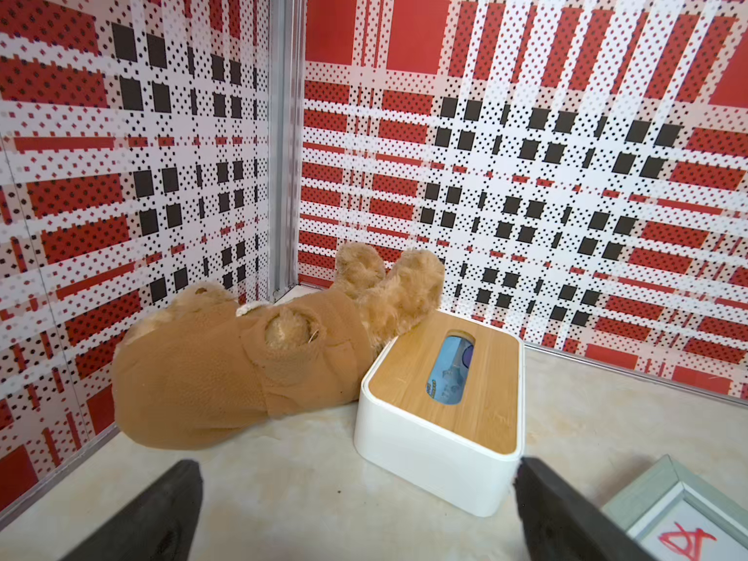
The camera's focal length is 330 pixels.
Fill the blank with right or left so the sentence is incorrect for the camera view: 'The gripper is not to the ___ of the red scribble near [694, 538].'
Left.

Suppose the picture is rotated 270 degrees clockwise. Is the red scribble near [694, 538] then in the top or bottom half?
Top.

